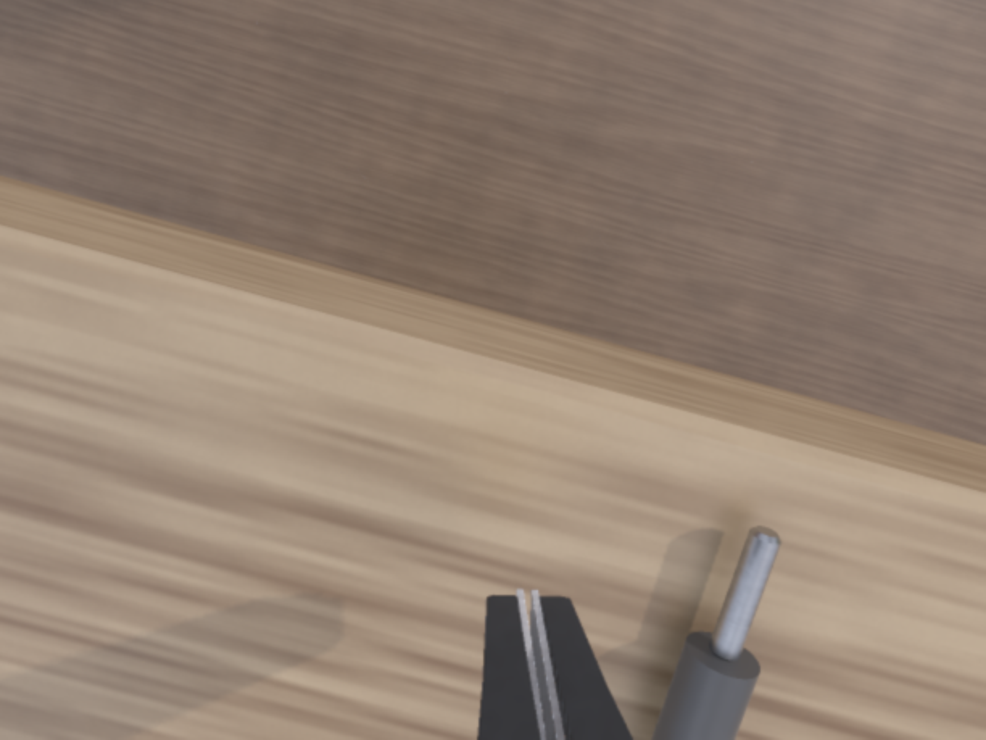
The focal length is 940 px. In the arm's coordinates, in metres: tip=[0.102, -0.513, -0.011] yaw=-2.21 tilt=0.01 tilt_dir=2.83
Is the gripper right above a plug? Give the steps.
Plug: at (720, 655)
Spot straight below the gripper: (514, 543)
Offset right in the image: about 0.026 m
Offset up in the image: about -0.011 m
Image right, in the arm's axes = (cos(yaw), sin(yaw)) = (cos(-2.21), sin(-2.21)) = (-0.597, -0.803)
Image up, in the arm's axes = (-sin(yaw), cos(yaw)) = (0.803, -0.597)
Move = offset right * image right + offset up * image up = 0.026 * (-0.597, -0.803) + (-0.011) * (0.803, -0.597) = (-0.024, -0.014) m
New position = tip + move = (0.102, -0.513) + (-0.024, -0.014) = (0.078, -0.527) m
Distance to move = sqrt((-0.024)^2 + (-0.014)^2) = 0.028 m
Lined up (within 0.02 m)? 0.028 >= 0.02, so no
